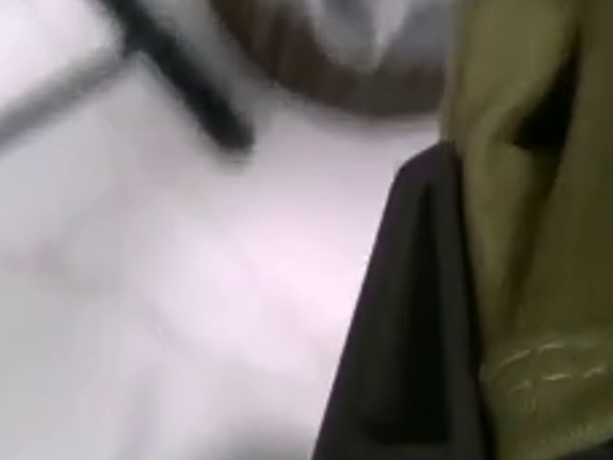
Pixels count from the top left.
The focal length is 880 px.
the point at (x=183, y=370) depth estimate: 0.77 m.
range to the point at (x=6, y=239): 0.77 m.
the point at (x=100, y=159) depth estimate: 0.80 m.
d(the point at (x=100, y=159), the point at (x=183, y=370)): 0.21 m.
